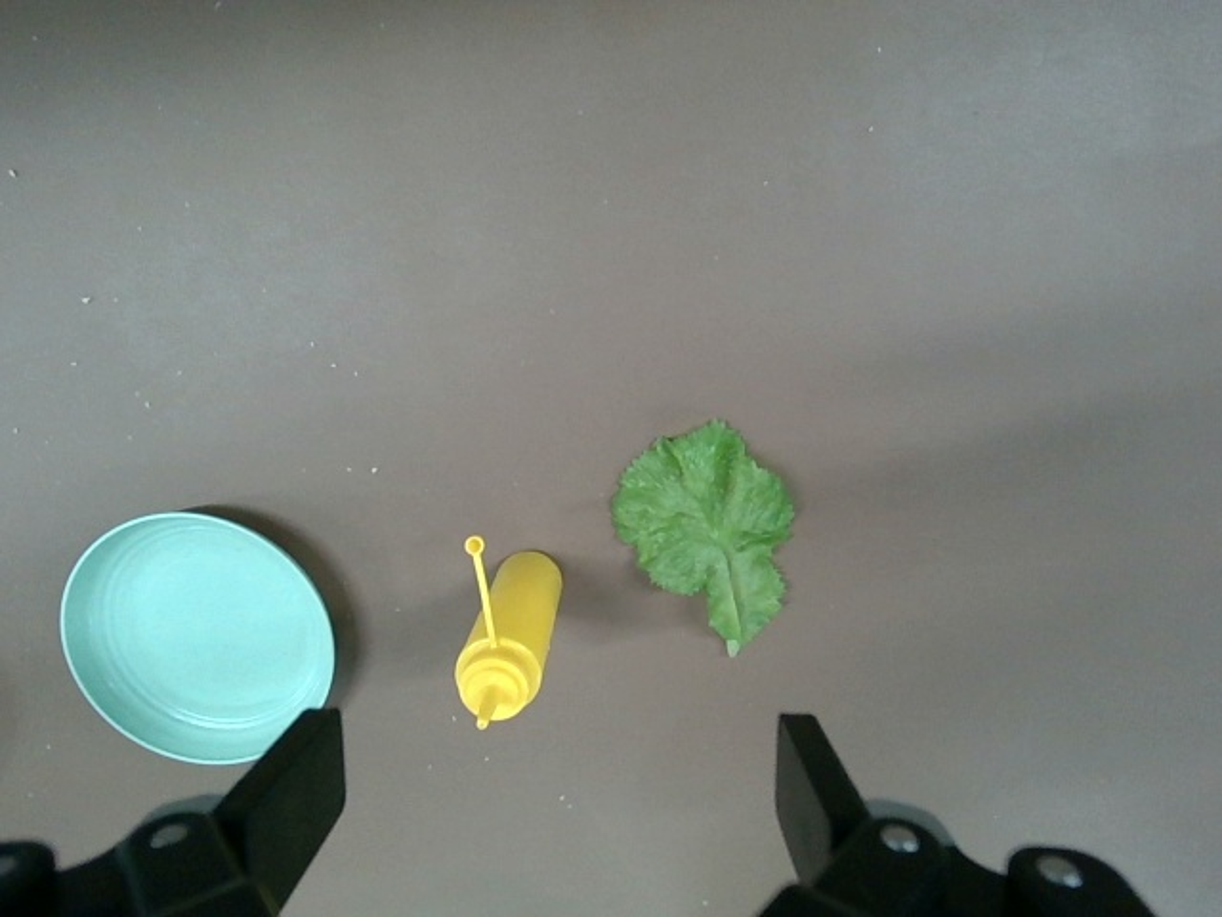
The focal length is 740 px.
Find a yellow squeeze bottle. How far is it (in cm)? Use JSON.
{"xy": [499, 669], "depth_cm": 39.1}
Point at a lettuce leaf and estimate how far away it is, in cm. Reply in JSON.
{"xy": [701, 514], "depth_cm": 51.3}
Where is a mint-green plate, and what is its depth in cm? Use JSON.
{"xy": [193, 625], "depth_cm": 54.8}
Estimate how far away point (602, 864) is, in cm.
59.5
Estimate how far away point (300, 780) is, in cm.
12.9
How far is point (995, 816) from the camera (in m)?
0.577
